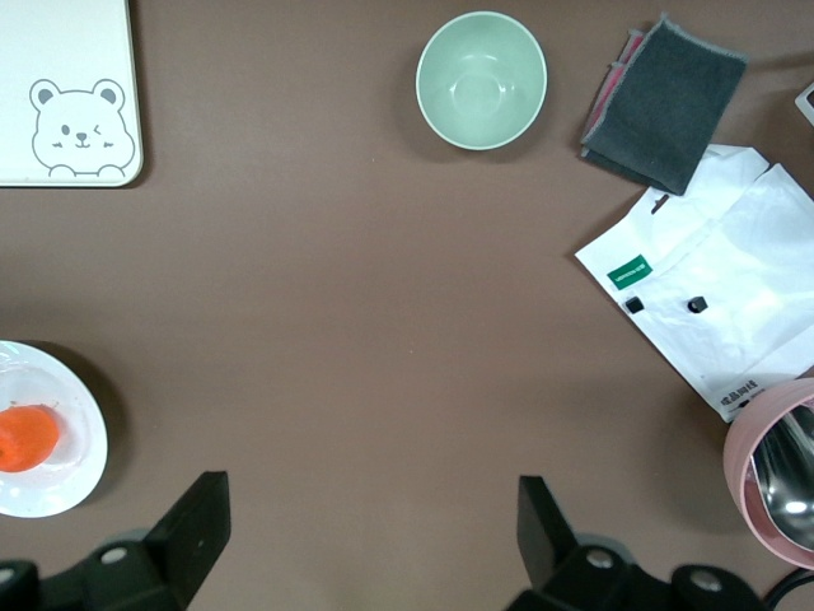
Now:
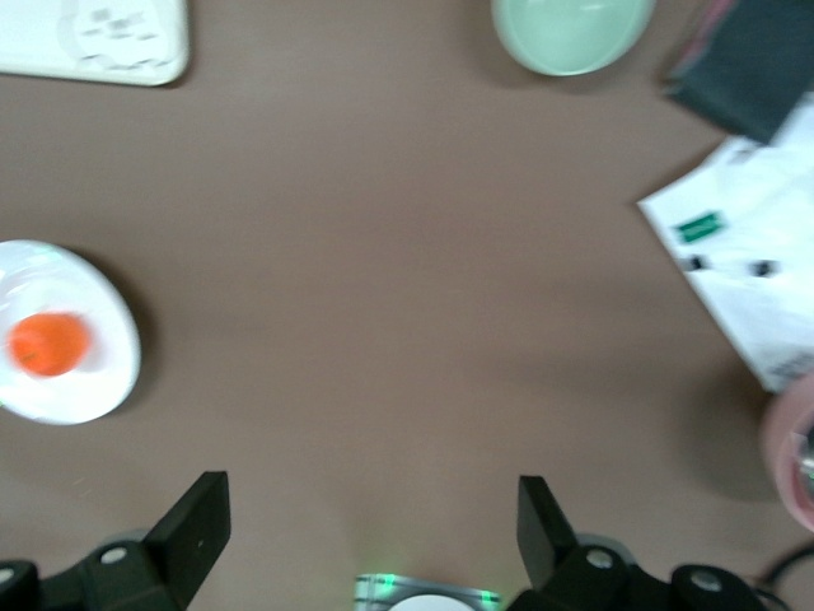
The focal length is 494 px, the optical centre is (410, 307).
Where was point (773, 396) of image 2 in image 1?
[730, 426]
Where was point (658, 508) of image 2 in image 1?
[637, 550]
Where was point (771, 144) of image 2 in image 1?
[686, 193]
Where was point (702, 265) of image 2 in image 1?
[640, 306]
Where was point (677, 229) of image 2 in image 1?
[612, 275]
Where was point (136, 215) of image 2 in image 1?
[102, 306]
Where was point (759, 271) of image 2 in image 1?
[693, 308]
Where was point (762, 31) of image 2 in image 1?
[655, 98]
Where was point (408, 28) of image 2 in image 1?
[343, 118]
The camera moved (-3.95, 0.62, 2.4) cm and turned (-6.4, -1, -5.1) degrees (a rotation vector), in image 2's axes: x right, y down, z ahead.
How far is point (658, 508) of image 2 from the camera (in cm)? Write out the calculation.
Same point in image 1: (637, 550)
Lens distortion: small
With the camera's turn undone = (637, 550) rotated by (6.4, 1, 5.1) degrees = (617, 505)
Parallax in x = 617 - 658 = -41 px
Pixels from centre = 617 - 410 = 207 px
Depth = (focal length × move right - pixels from centre × move ahead) / parallax = (494 × (-3.95) - 207 × 2.4) / (-41) = (-1951.3 - 496.8) / (-41) = -2448.1 / (-41) = 59.7 cm
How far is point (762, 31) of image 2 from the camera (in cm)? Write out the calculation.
Same point in image 1: (655, 98)
Lens distortion: small
With the camera's turn undone = (655, 98) rotated by (6.4, 1, 5.1) degrees = (701, 52)
Parallax in x = 701 - 762 = -61 px
Pixels from centre = 701 - 410 = 291 px
Depth = (focal length × move right - pixels from centre × move ahead) / parallax = (494 × (-3.95) - 291 × 2.4) / (-61) = (-1951.3 - 698.4) / (-61) = -2649.7 / (-61) = 43.4 cm
